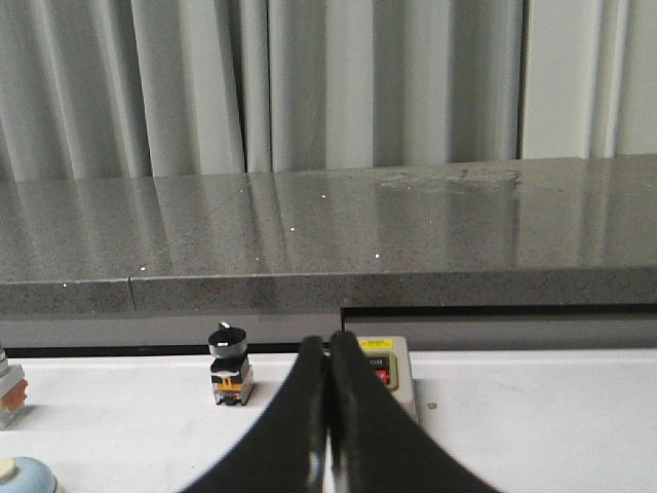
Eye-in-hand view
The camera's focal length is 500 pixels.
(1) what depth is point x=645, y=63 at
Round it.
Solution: 98 cm
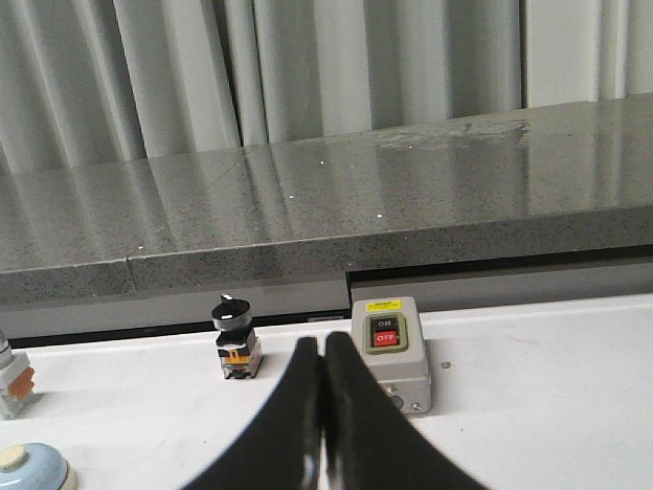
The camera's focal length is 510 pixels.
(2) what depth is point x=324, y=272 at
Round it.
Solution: 52 cm
